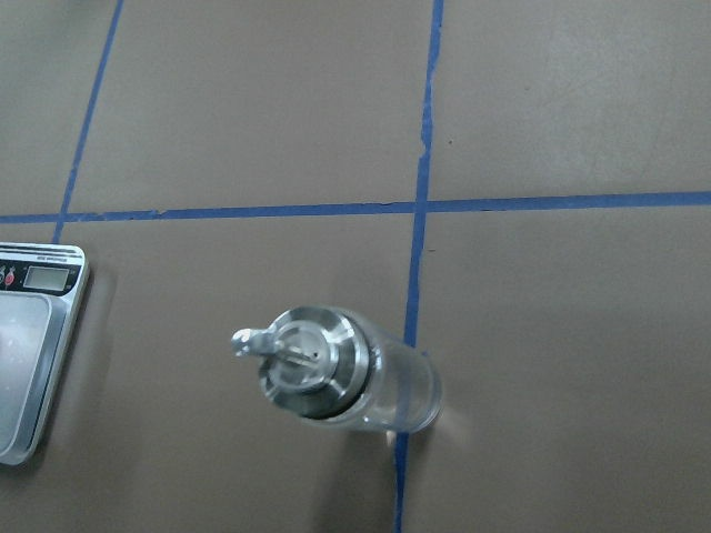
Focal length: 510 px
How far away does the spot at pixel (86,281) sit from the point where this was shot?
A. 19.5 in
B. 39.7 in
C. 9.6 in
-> A
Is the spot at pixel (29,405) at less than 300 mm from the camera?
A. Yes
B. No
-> B
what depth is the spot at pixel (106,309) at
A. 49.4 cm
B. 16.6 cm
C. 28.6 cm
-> A
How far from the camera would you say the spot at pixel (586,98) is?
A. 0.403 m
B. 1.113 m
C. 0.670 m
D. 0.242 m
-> A
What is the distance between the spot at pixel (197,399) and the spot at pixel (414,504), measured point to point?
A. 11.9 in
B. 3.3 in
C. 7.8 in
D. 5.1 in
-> C
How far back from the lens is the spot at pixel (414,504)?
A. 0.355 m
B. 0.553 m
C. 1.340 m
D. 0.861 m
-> A
